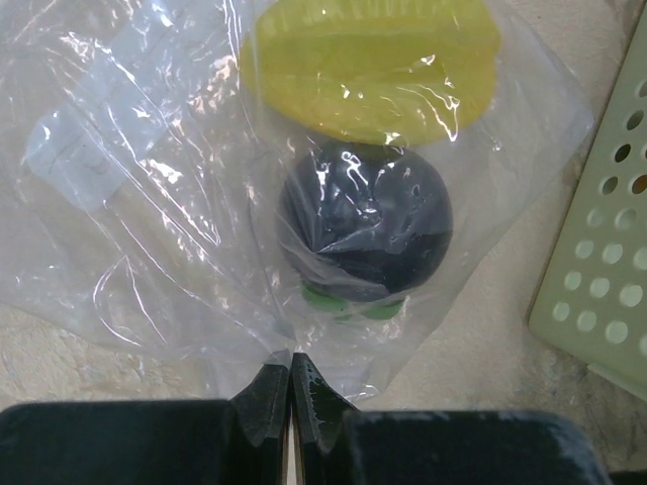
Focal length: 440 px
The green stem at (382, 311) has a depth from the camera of 171 millimeters.
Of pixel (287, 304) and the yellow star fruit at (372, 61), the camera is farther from pixel (287, 304).
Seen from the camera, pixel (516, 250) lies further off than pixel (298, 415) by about 133 millimeters.
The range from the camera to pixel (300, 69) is 155 millimeters.
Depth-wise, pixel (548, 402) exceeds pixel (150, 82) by 56 millimeters.
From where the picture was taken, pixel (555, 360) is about 233 millimeters away.
